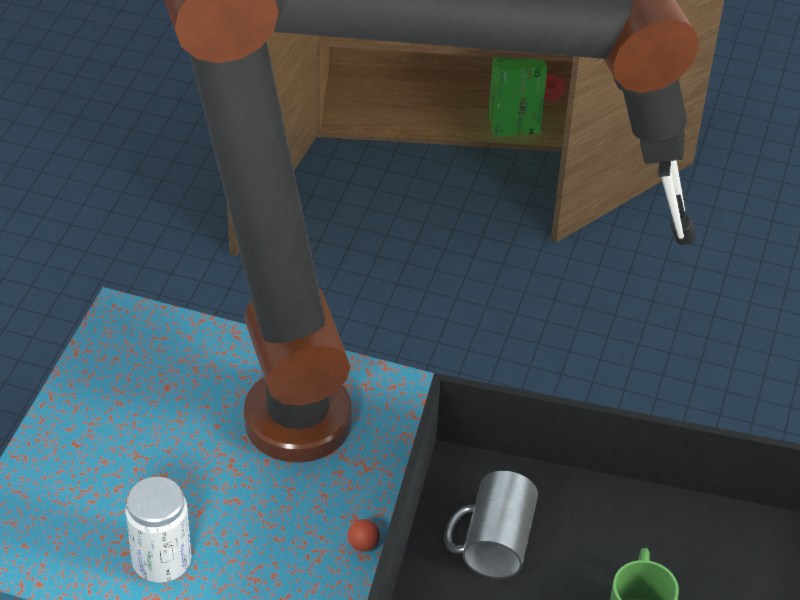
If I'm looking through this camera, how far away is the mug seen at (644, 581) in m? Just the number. 2.27
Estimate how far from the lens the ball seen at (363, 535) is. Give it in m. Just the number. 2.31
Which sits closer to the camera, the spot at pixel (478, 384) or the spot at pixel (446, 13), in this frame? spot at pixel (446, 13)
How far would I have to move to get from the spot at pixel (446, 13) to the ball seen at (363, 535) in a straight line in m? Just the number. 0.66
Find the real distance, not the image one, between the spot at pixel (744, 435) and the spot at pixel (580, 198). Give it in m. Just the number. 1.29
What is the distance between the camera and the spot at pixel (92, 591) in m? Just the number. 2.28
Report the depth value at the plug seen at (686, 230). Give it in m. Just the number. 2.40
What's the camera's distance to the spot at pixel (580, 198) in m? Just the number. 3.56
